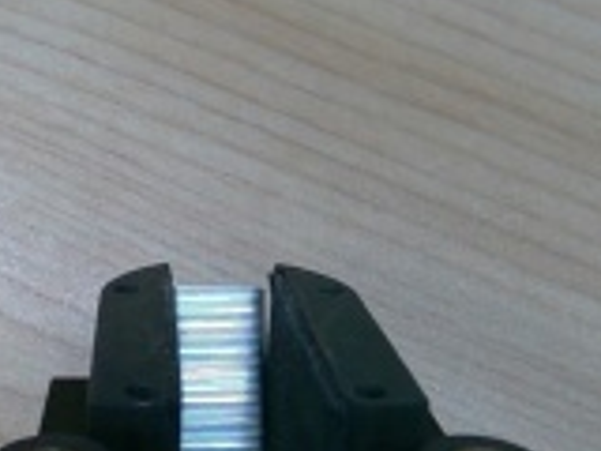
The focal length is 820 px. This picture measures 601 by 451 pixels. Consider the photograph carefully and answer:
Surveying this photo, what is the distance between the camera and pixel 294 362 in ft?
0.287

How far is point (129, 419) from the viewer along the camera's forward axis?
0.235ft

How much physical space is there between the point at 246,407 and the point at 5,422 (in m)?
0.040

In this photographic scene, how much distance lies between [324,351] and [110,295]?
26 mm

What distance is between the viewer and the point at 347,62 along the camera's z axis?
0.140 metres

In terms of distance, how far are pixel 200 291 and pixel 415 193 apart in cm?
4.0

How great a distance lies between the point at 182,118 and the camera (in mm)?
132

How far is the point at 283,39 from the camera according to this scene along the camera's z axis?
0.140m

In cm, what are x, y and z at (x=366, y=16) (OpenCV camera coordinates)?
(1.0, -3.5, 14.4)

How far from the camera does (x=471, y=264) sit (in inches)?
5.12

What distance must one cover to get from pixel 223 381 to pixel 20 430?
36mm

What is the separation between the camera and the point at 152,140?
130 millimetres

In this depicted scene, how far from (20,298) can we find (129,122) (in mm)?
34

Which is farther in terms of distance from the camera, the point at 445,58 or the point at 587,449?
the point at 445,58

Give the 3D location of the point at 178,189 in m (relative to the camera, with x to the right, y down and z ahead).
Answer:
(-0.019, -0.006, 0.128)

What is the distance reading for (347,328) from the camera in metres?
0.087

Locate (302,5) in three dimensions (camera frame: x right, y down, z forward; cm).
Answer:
(0.0, -3.7, 14.3)

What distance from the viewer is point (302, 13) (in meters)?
0.142

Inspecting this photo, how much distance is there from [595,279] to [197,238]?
0.060m

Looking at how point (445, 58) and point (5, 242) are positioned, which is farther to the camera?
point (445, 58)
